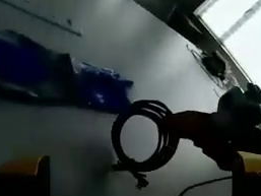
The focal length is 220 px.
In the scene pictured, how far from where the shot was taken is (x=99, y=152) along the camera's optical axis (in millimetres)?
318

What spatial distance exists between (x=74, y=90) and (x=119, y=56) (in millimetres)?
259

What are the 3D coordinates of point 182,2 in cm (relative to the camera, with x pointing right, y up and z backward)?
(75.7, 137.9, -284.8)

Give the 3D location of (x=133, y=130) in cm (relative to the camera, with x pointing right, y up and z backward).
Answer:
(0.6, -6.3, -41.4)

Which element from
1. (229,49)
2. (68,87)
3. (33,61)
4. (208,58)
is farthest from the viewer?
(229,49)

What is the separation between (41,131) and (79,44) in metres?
0.260

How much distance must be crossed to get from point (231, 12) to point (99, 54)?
8.298 ft

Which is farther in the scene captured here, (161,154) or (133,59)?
(133,59)

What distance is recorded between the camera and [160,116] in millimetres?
307

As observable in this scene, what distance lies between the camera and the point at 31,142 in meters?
0.246

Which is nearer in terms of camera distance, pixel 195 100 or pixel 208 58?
pixel 195 100

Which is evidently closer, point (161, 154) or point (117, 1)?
point (161, 154)

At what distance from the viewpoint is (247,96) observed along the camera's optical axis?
0.326 m

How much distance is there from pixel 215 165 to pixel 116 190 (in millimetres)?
388

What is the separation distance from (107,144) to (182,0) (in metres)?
3.035

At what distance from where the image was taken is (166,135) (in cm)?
30.4

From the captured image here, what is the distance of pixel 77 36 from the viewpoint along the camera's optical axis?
1.574 feet

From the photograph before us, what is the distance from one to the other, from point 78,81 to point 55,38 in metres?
0.131

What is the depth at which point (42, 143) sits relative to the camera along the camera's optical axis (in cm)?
25.8

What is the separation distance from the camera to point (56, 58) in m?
0.361

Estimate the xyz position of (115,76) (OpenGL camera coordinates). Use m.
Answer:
(-0.031, 0.042, -0.429)

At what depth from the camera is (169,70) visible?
80.5 cm

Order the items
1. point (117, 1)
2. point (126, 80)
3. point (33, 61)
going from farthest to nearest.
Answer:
point (117, 1), point (126, 80), point (33, 61)
